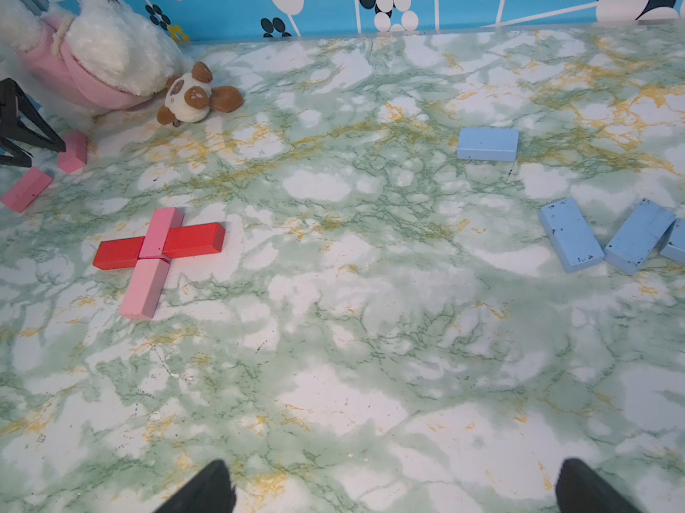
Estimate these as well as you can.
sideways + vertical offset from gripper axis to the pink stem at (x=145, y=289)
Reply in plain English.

Shift 0.254 metres left and 0.072 metres down.

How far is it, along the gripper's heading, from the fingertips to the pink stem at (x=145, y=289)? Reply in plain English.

That'd be 0.249 metres.

